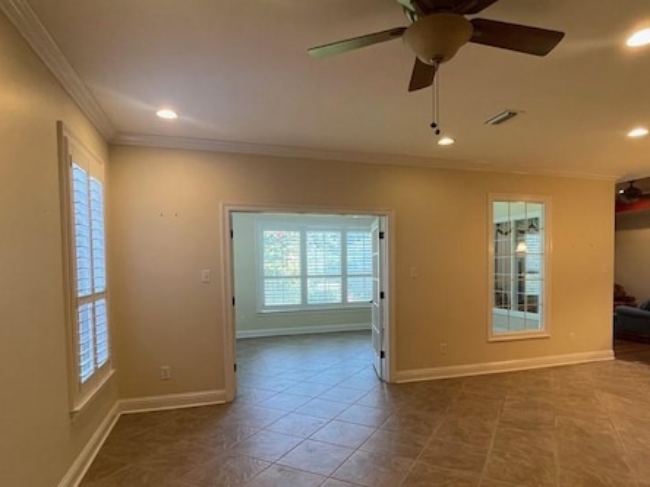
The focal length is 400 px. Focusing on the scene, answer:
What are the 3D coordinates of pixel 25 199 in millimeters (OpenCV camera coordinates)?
(-1449, -202, 2060)

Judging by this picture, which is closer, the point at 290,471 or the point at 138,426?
the point at 290,471

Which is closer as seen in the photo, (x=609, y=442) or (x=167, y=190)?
(x=609, y=442)

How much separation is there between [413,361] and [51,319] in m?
3.54

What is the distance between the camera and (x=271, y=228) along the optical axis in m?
7.91

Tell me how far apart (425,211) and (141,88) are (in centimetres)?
309

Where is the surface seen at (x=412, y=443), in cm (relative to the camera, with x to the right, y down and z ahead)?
(68, 156, 298)

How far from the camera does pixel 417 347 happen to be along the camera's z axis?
15.1 feet

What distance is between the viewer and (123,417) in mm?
3656

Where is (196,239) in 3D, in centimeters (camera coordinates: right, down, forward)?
(-123, -3, 400)

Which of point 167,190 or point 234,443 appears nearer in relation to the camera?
point 234,443

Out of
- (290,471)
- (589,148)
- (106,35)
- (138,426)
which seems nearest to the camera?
(106,35)

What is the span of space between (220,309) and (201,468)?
5.34 ft

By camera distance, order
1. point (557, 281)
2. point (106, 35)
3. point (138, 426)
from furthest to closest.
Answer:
point (557, 281), point (138, 426), point (106, 35)

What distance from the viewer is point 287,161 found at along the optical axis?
4.28m

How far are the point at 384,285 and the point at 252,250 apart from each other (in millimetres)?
3832

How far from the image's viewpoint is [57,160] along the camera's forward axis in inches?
98.5

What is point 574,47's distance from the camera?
226 cm

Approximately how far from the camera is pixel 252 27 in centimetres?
213

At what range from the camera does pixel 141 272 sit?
3.85 m

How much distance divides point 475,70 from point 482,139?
1517mm

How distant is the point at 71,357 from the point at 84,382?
15.0 inches

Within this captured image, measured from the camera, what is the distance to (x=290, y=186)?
4272 mm
